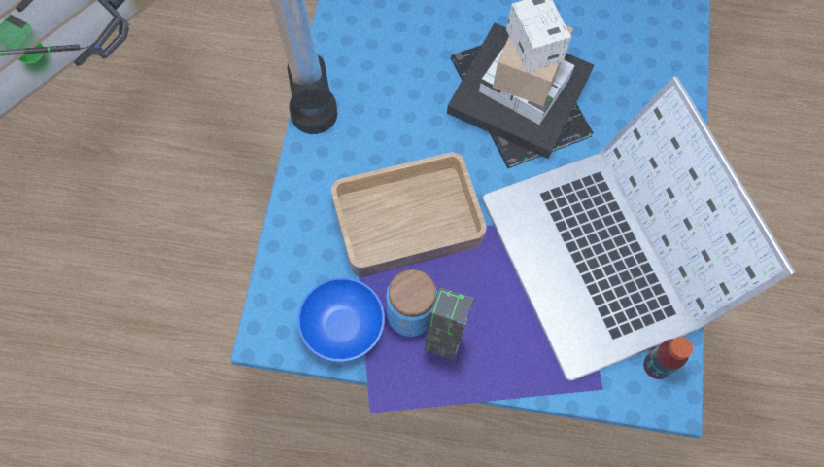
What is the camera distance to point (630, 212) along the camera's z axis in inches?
51.84

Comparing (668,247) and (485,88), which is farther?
(485,88)

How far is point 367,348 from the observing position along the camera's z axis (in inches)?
47.39

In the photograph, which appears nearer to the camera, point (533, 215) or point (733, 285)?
point (733, 285)

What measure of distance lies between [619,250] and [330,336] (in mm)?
476

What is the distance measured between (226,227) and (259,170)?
195 millimetres

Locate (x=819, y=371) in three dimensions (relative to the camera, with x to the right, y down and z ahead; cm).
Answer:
(108.8, 36.7, 216.1)

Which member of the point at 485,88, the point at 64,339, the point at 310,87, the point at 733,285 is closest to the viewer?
the point at 733,285

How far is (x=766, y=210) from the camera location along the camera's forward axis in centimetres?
233.5

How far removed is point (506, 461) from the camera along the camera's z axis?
205.5cm

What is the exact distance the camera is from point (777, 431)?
2099 millimetres

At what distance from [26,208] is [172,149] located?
0.433m

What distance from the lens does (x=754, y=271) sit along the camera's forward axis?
113.3 cm

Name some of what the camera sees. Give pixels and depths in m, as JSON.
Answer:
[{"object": "box", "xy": [447, 322], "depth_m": 1.062}, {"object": "bowl", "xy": [341, 319], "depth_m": 1.247}]

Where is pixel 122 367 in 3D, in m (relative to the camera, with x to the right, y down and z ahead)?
(-0.758, 0.350, 2.122)

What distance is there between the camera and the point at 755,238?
112.2cm

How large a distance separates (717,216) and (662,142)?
0.473ft

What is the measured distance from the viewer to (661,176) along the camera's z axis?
1.249 meters
